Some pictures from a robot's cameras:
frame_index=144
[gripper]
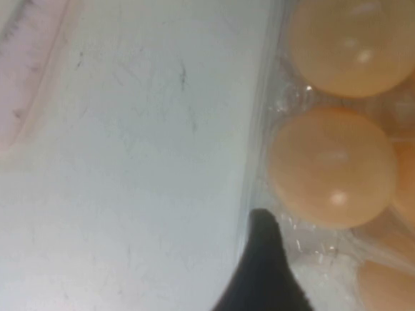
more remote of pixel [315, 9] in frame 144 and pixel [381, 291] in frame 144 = pixel [381, 291] in frame 144
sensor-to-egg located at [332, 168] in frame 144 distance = 14.5 cm
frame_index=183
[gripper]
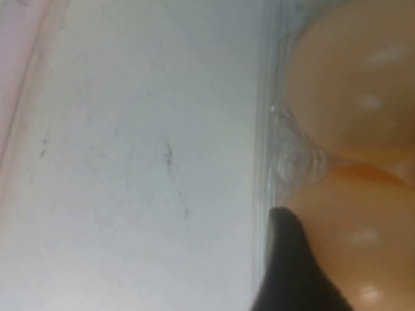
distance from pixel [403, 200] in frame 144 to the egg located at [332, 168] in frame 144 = 3.5 cm
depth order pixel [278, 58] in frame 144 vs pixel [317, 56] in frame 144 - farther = pixel [278, 58] in frame 144
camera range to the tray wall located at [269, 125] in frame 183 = 15.7 cm
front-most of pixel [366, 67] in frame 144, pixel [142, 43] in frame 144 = pixel [366, 67] in frame 144
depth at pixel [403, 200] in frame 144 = 16.0 cm
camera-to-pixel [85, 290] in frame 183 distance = 16.1 cm
